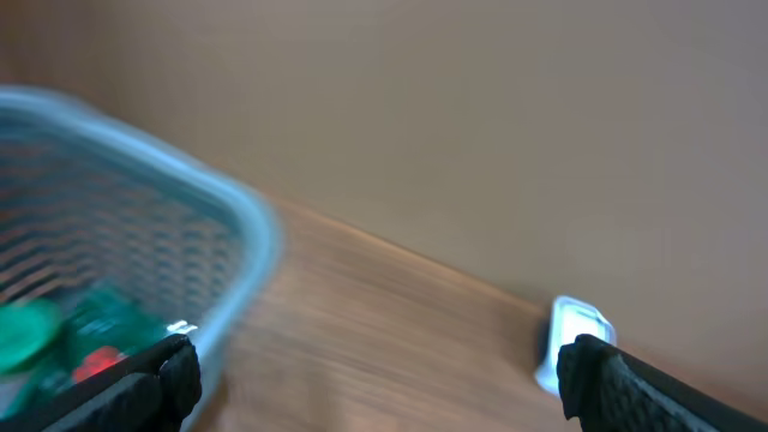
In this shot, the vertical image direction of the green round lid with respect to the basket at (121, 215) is down.
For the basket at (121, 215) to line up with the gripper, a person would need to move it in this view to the right.
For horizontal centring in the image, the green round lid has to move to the right.
